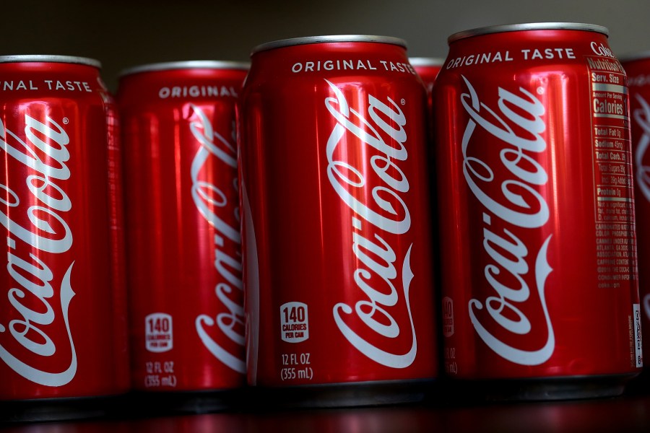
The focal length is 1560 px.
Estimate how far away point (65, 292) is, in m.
0.529
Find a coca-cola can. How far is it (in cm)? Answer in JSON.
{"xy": [537, 213], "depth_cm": 50.8}
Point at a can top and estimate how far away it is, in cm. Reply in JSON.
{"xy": [529, 28], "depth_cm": 51.9}
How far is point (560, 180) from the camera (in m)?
0.509
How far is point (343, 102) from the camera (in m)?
0.519
